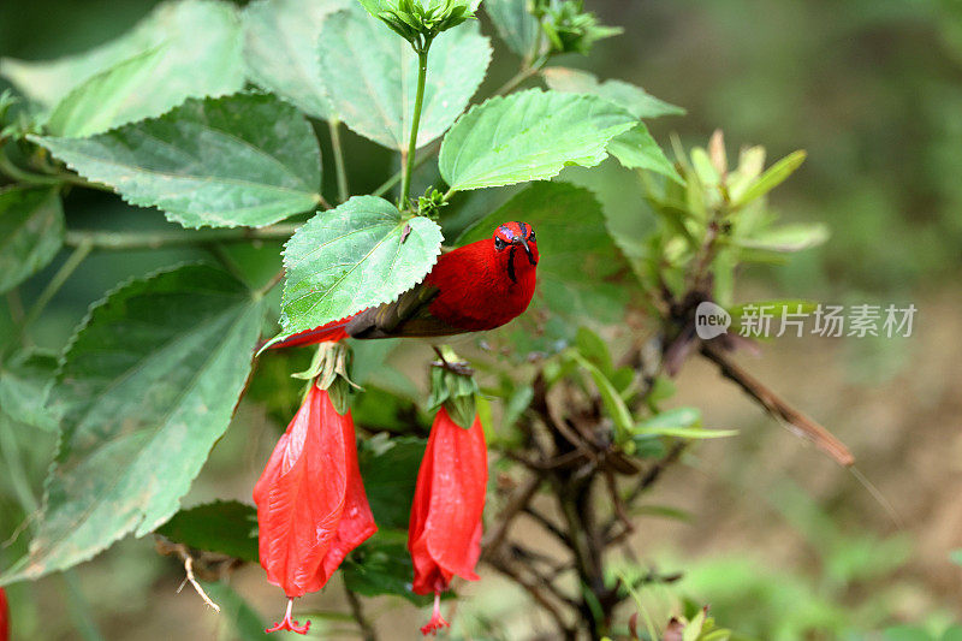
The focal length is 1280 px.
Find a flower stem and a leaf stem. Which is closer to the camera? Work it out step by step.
Flower stem: at (415, 123), depth ≈ 34.6 cm
Leaf stem: at (172, 238), depth ≈ 47.6 cm
Comparison: 34.6 < 47.6
Closer to the camera: flower stem
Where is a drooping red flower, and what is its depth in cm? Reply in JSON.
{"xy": [312, 502], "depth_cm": 34.9}
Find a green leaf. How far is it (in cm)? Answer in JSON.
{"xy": [207, 161], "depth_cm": 39.7}
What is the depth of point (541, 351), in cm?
42.5
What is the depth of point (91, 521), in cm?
39.3
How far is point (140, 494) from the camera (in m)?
0.390
